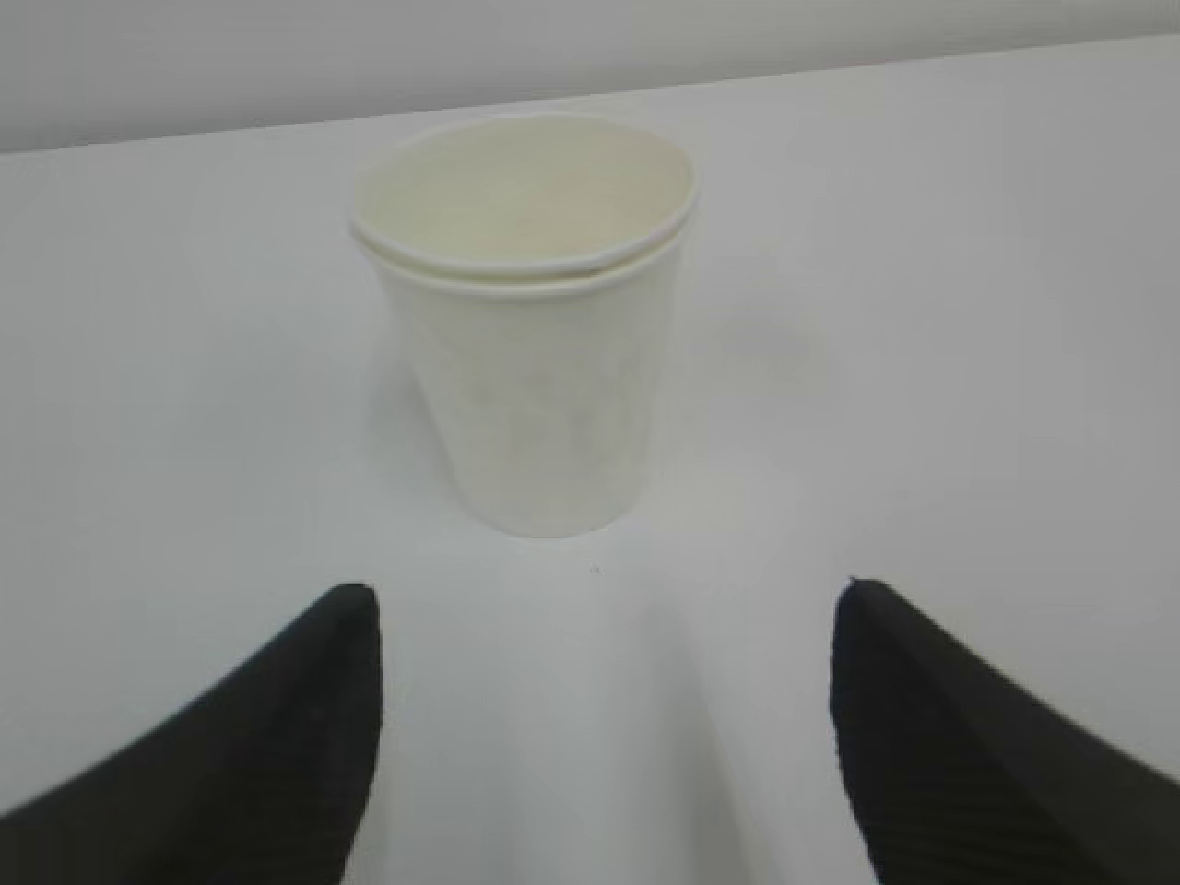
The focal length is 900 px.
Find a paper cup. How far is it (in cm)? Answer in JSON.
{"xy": [526, 194], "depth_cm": 22.1}
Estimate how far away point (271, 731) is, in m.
0.084
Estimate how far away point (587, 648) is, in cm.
21.1
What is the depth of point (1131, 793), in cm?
7.2
